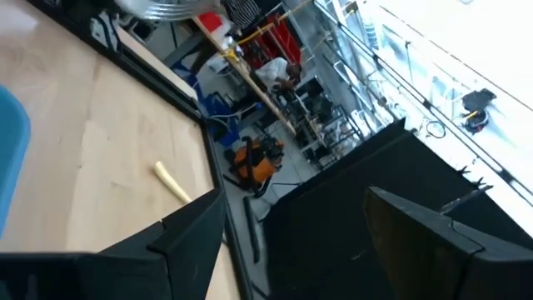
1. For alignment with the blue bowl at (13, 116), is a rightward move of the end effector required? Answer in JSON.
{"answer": false}
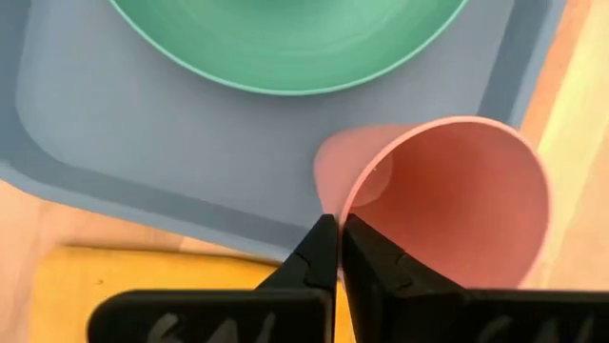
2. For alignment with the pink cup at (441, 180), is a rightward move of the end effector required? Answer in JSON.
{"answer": true}
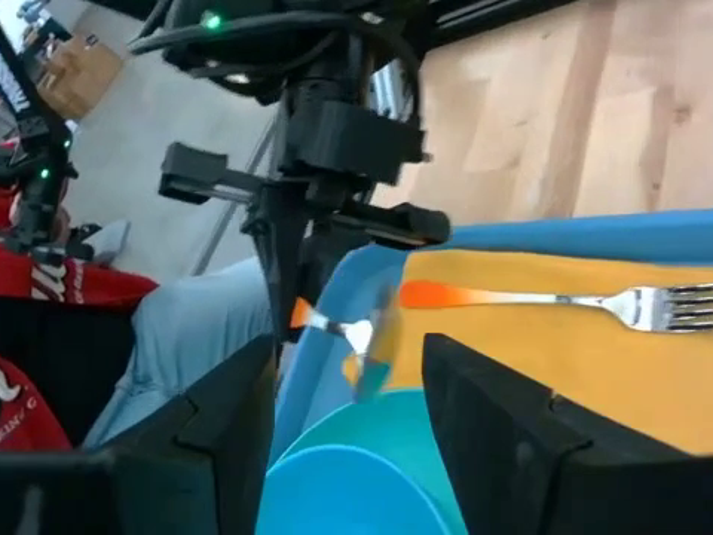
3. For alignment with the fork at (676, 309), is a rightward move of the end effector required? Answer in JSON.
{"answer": true}
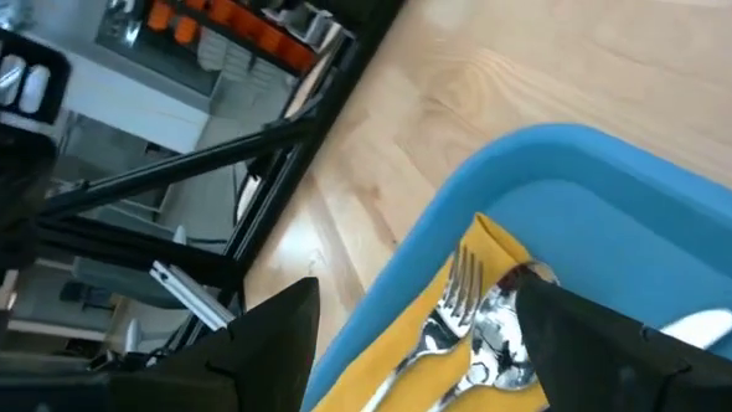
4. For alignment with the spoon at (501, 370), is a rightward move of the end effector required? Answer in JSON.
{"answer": true}
